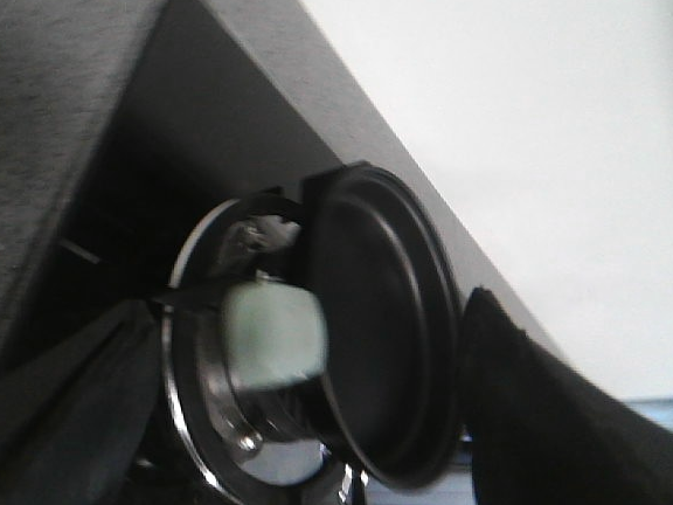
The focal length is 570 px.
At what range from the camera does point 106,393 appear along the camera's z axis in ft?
0.284

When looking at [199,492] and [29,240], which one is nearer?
[29,240]

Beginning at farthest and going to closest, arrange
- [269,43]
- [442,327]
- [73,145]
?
[269,43] > [442,327] > [73,145]

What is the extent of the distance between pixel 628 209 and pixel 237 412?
0.515 m

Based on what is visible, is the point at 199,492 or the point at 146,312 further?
the point at 199,492

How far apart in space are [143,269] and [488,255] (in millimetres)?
575

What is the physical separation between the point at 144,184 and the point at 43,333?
8.7cm

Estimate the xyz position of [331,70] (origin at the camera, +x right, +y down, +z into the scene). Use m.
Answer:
(-0.004, -0.153, 0.474)

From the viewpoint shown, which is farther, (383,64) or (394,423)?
(383,64)

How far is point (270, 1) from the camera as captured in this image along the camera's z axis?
41.5 cm

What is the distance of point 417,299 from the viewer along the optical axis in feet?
1.220

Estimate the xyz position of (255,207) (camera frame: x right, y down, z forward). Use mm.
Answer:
(-47, -26, 331)

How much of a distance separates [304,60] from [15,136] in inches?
9.99

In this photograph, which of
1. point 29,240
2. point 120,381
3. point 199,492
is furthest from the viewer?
point 199,492

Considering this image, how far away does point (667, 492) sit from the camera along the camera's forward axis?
2.60 inches

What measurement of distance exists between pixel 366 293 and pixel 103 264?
144 mm

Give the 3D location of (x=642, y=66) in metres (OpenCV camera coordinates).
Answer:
(0.247, -0.151, 0.464)

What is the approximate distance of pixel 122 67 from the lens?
0.286 metres

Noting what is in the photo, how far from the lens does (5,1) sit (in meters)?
0.236

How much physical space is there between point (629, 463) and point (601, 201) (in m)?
0.614

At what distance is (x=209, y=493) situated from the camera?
0.283 meters

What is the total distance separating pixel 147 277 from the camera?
272mm

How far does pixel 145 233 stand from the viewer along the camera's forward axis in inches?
10.88
